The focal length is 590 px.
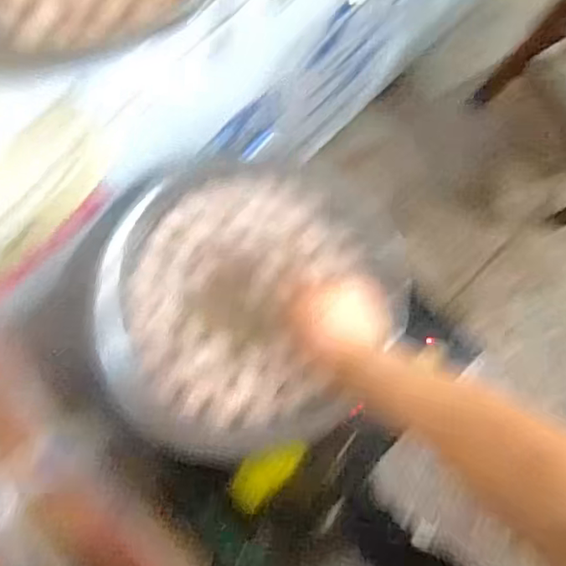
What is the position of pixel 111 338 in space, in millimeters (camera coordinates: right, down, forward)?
(-189, 58, 664)

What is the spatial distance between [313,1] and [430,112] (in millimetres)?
764

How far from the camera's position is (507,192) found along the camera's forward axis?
1.413m

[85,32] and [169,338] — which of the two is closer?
[85,32]

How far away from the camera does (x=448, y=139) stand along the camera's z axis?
141.3 centimetres

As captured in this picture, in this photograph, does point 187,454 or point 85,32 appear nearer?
point 85,32

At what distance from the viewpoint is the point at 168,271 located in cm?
68.8

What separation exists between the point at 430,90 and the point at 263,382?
0.981 meters

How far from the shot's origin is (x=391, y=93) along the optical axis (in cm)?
140.9

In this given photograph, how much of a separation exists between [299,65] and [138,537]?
0.639 metres

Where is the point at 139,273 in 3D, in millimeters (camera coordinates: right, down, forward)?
(-165, -14, 681)

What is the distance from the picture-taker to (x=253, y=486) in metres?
0.727

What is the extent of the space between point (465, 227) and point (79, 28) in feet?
3.848

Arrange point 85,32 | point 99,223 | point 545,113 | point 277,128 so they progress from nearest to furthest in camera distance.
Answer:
point 85,32 → point 99,223 → point 277,128 → point 545,113

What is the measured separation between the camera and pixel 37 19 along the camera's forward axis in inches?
18.61

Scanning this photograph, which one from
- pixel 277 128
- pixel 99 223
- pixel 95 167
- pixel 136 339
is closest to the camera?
pixel 95 167

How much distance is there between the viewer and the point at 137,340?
0.671 meters

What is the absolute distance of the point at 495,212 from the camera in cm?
143.6

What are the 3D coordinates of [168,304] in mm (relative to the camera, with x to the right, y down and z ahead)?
(-131, 21, 683)

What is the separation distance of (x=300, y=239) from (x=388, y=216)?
2.770ft

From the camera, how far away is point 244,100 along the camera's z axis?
0.770 meters

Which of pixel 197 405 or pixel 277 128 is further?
pixel 277 128

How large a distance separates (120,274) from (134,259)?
2.2 cm
